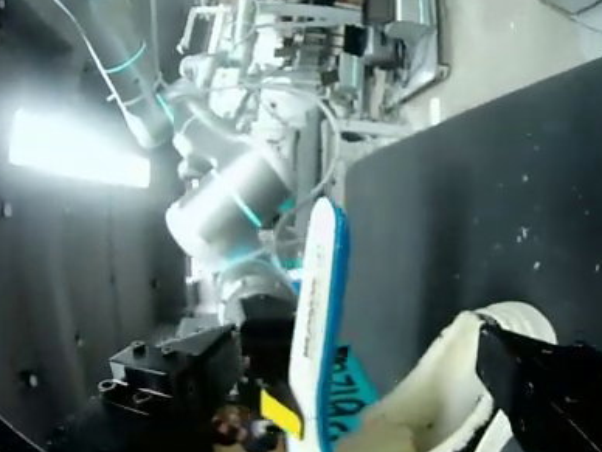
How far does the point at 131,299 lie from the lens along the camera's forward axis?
4.742 metres

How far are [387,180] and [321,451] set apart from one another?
1.274 ft

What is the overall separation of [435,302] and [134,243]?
18.006 feet

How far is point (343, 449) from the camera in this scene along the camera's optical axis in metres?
0.220

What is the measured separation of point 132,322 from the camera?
4.714 metres

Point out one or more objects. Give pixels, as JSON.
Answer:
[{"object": "fleecy shoe", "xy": [449, 432]}]

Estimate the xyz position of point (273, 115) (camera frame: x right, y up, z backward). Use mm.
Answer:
(-452, 1661, -4800)

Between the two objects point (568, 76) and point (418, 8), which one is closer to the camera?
point (568, 76)

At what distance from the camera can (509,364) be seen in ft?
0.241

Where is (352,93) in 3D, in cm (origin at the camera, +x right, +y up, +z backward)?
(49.1, 133.7, -310.5)

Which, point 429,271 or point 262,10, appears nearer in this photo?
point 429,271

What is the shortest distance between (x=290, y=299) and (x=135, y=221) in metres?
5.369

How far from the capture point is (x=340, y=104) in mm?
3287

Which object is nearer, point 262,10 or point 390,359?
point 390,359

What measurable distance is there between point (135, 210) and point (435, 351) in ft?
18.232

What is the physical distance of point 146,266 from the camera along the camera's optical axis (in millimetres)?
5405

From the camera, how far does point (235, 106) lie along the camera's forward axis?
220.3cm

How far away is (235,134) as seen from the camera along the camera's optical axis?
453mm
